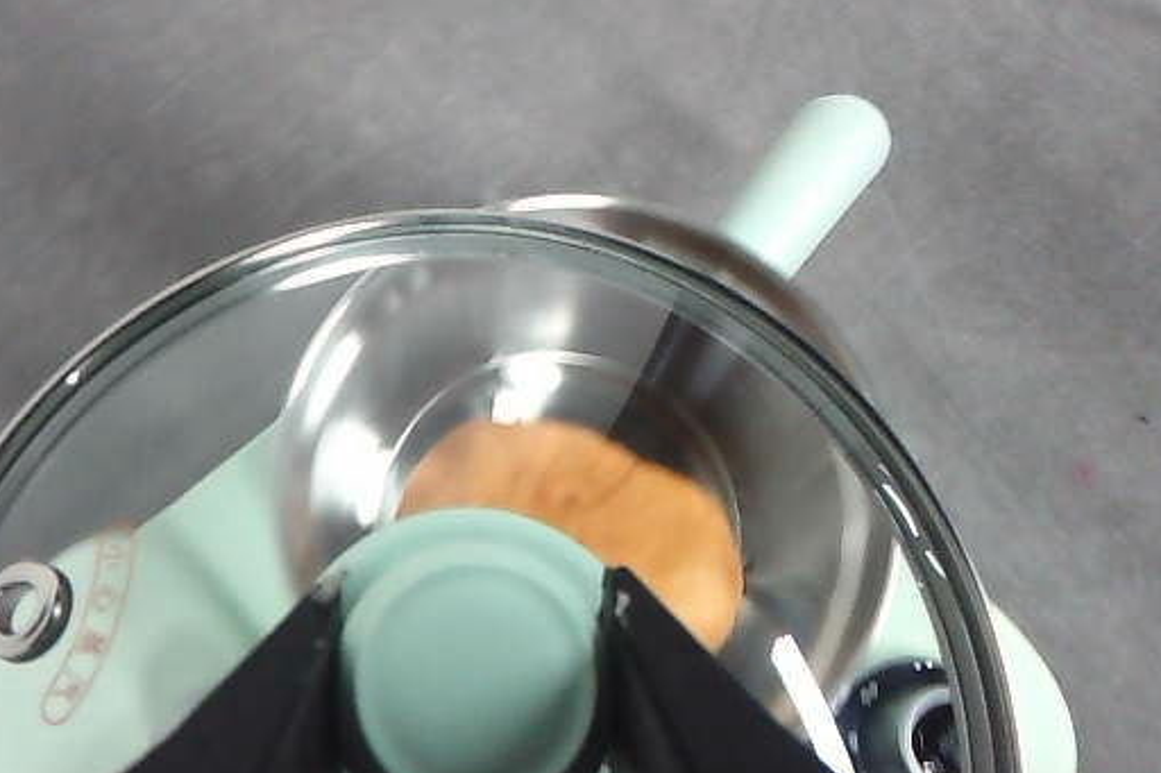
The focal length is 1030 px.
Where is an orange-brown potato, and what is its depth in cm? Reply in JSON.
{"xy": [604, 506], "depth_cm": 17.6}
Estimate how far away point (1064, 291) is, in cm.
44.3
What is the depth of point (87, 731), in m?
0.15
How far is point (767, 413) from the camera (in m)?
0.17
